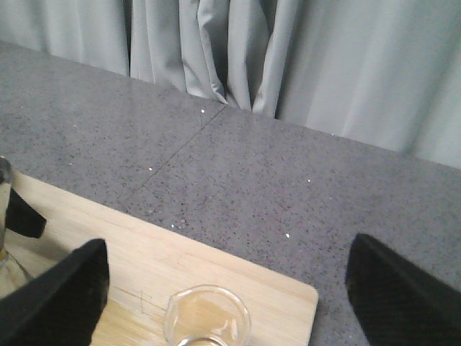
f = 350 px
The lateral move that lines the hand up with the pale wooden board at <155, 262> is 6.3 cm to the left.
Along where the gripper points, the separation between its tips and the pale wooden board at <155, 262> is 15.2 cm.
